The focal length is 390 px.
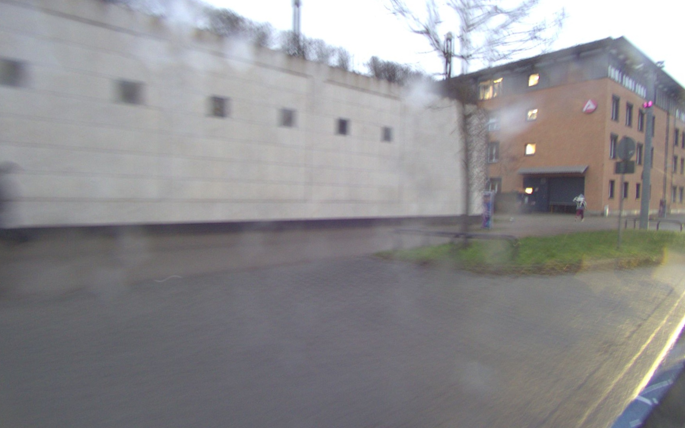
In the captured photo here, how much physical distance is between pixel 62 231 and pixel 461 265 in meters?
9.11

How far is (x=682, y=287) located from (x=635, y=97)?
121ft

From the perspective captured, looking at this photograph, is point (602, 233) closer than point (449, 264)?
No

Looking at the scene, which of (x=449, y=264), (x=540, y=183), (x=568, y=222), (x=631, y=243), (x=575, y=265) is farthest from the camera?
(x=540, y=183)

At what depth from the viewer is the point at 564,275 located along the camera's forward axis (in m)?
7.37

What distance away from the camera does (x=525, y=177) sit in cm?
3723

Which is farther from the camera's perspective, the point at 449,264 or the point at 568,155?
the point at 568,155

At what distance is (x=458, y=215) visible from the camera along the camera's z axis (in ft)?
63.5

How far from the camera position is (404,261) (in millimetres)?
7849

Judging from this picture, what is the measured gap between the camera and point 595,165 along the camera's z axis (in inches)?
1290

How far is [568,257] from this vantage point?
8514 mm

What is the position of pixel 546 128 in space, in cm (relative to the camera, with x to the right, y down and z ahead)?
(1847, -745, 3568)

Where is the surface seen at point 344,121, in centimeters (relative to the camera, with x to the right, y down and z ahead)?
(5, -328, 1429)

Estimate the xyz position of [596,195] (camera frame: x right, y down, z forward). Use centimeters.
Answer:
(2096, -152, 3278)

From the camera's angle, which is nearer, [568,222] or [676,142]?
[568,222]

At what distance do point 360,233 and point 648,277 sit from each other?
7.10 metres

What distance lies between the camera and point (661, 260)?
9.70m

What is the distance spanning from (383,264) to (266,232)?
517 centimetres

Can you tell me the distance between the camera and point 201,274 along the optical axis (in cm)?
1132

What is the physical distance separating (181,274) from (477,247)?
25.9ft

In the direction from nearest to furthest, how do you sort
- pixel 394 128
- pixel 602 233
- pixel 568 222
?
pixel 602 233
pixel 394 128
pixel 568 222

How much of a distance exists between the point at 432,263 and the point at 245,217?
660 centimetres

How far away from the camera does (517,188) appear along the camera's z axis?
3302 cm
